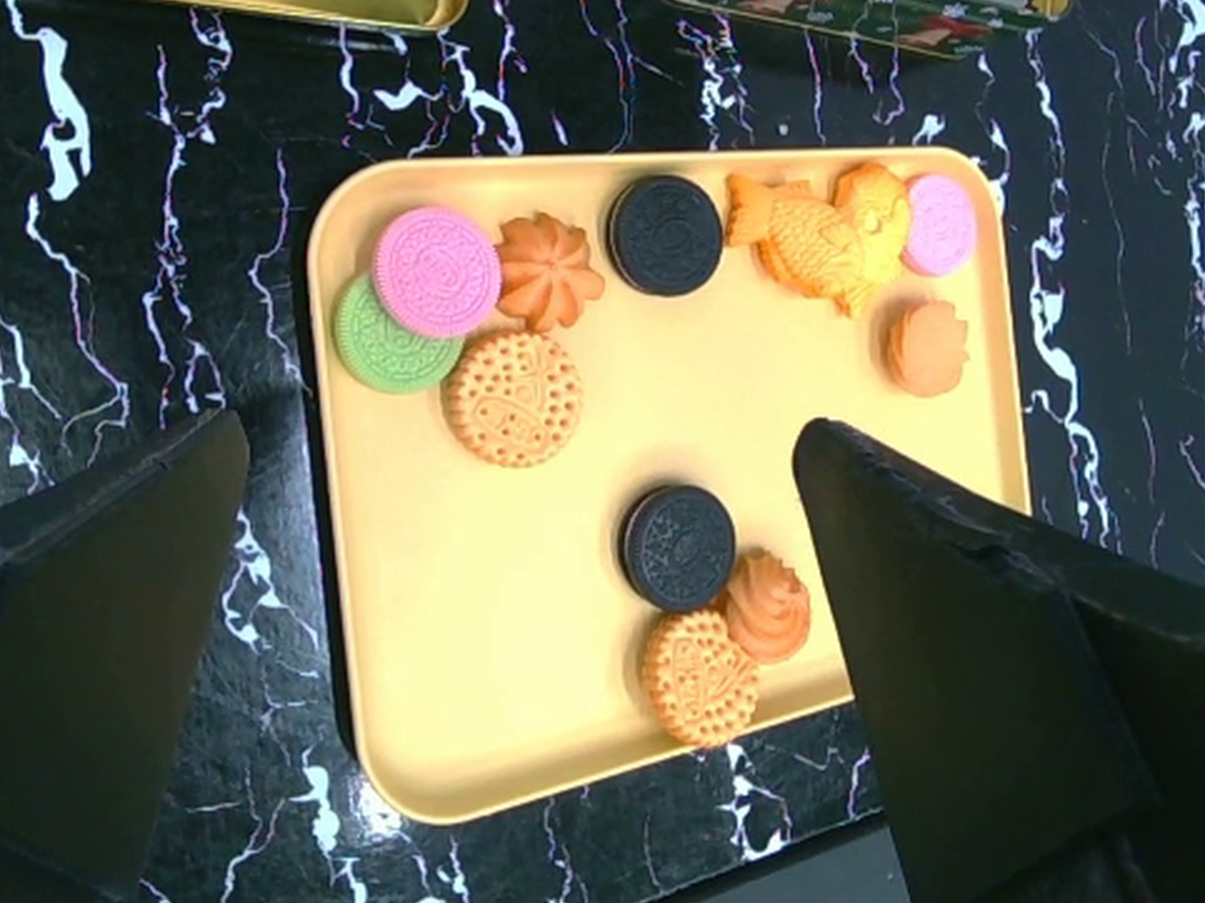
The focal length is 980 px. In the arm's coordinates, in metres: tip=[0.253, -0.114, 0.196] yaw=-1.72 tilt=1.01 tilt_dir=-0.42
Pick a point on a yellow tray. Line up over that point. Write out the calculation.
Yellow tray: at (493, 619)
Where the gripper would land: (299, 414)
Offset right in the picture ≈ 0.070 m
Offset up in the picture ≈ -0.070 m
Picture right, in the arm's axes = (cos(yaw), sin(yaw)) = (cos(-1.72), sin(-1.72)) = (-0.149, -0.989)
Picture up, in the arm's axes = (-sin(yaw), cos(yaw)) = (0.989, -0.149)
Move = offset right · picture right + offset up · picture up = 0.070 · (-0.149, -0.989) + (-0.070) · (0.989, -0.149) = (-0.080, -0.059) m
Goal = tip + move = (0.253, -0.114) + (-0.080, -0.059) = (0.173, -0.173) m
Length of the move = √((-0.080)² + (-0.059)²) = 0.099 m
Lined up before the move (within 0.02 m)? 0.099 ≥ 0.02, so no
